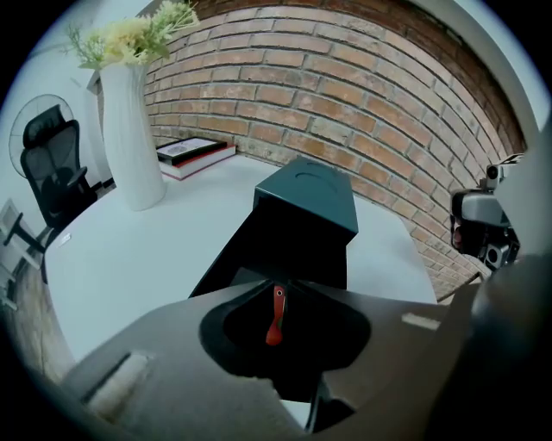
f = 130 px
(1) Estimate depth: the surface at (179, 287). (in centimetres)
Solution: 12.2 cm
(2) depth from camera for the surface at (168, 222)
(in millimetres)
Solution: 177 mm
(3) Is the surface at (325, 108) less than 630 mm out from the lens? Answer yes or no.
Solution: yes
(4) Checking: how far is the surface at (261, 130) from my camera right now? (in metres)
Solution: 0.375 m
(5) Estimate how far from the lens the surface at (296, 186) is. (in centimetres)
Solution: 20.1 cm
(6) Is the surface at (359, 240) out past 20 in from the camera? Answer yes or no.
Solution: no
